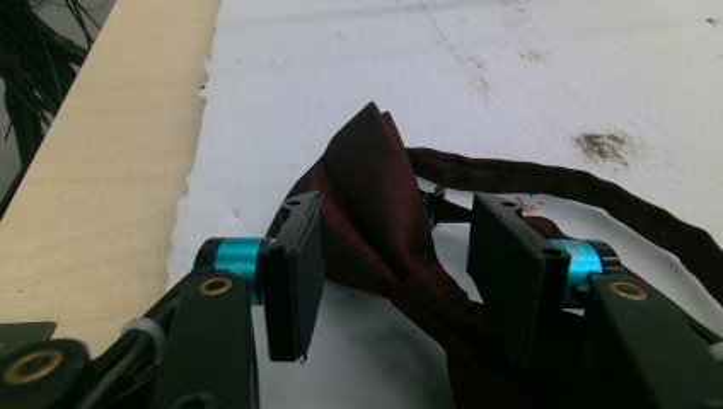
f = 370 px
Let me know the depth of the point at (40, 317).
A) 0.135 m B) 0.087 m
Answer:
A
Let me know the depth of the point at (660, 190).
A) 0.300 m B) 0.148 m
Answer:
B
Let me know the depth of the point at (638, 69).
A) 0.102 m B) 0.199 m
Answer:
B
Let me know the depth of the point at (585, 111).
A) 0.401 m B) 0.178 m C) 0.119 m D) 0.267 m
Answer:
B
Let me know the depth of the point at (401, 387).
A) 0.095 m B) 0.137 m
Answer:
A
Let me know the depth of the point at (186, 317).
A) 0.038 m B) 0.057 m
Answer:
B
